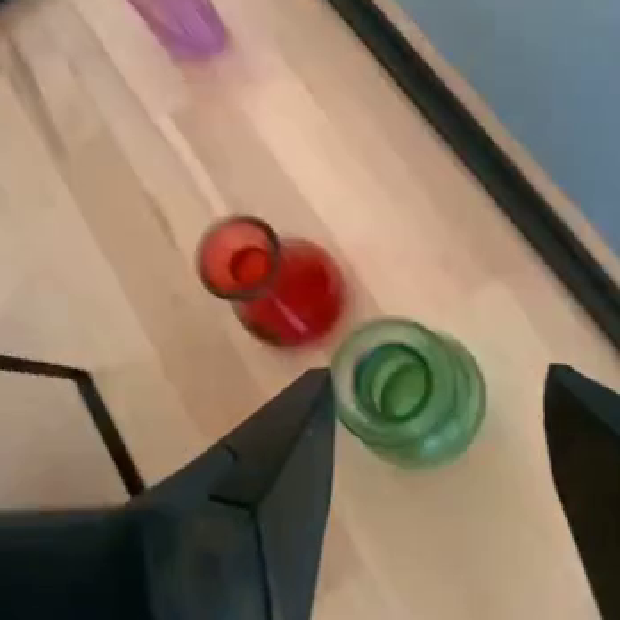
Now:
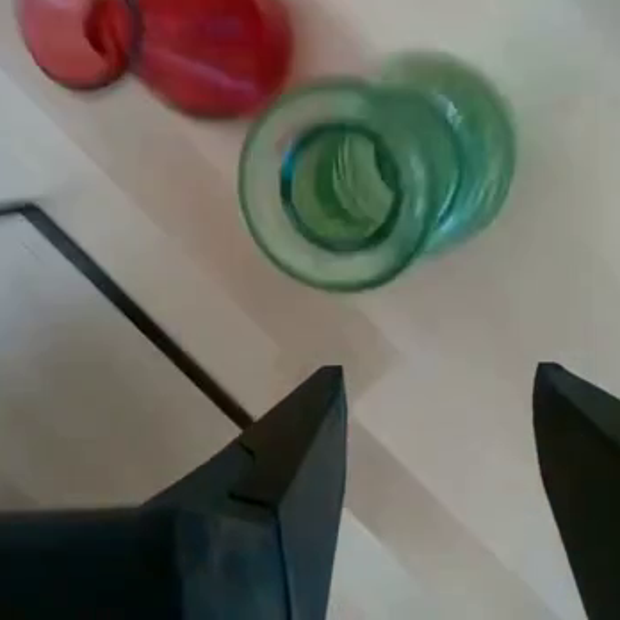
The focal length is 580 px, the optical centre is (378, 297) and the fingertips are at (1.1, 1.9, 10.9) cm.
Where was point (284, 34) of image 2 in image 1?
[337, 301]
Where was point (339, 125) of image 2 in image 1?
[408, 349]
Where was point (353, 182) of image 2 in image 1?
[390, 387]
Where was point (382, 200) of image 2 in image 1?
[409, 400]
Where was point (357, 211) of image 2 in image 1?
[388, 404]
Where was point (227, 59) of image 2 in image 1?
[300, 307]
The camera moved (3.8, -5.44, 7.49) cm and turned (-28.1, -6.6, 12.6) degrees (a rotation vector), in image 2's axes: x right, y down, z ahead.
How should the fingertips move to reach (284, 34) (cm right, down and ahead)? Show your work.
Match in image 1: (337, 301)
Lens distortion: small
Without the rotation = (337, 301) rotated by (28.1, 6.6, -12.6) degrees = (371, -2)
Shift in x = 371 - 284 = 87 px
Pixels from centre = 371 - 378 = -7 px
Depth = (focal length * move right - pixels from centre * move ahead) / shift = (580 * 3.8 - (-7) * 7.49) / 87 = (2204 - (-52.43)) / 87 = 2256.43 / 87 = 25.9 cm
Right of the camera = (x - centre x) * depth / focal length = (284 - 378) * 25.9 / 580 = -4.2 cm
Down from the camera = (y - centre y) * depth / focal length = (34 - 297) * 25.9 / 580 = -11.7 cm
From the fingertips = (right, down, depth) - fingertips = (-4.2, -11.7, 25.9) - (1.1, 1.9, 10.9) = (-5.3, -13.6, 15.0) cm
Would closing now pinch that exact spot? no
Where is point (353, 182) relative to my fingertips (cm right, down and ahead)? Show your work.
Match in image 1: (390, 387)
Lens distortion: small
Without the rotation = (390, 387) rotated by (28.1, 6.6, -12.6) degrees = (448, 82)
Shift in y = 82 - 182 = -100 px
Pixels from centre = 82 - 297 = -215 px
Depth = (focal length * move down - pixels from centre * move ahead) / shift = (580 * (-5.44) - (-215) * 7.49) / (-100) = (-3155.2 - (-1610.35)) / (-100) = -1544.85 / (-100) = 15.4 cm
Right of the camera = (x - centre x) * depth / focal length = (353 - 378) * 15.4 / 580 = -0.7 cm
Down from the camera = (y - centre y) * depth / focal length = (182 - 297) * 15.4 / 580 = -3.1 cm
From the fingertips = (right, down, depth) - fingertips = (-0.7, -3.1, 15.4) - (1.1, 1.9, 10.9) = (-1.8, -5.0, 4.5) cm
Would closing now pinch that exact spot? no
